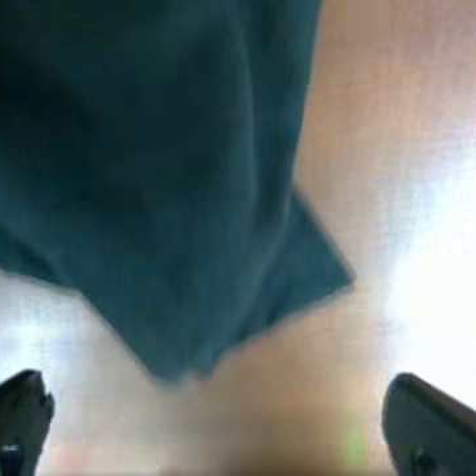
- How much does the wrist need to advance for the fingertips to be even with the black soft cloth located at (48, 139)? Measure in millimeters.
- 116 millimeters along the approach axis.
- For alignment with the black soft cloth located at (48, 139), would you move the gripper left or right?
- Easy: left.
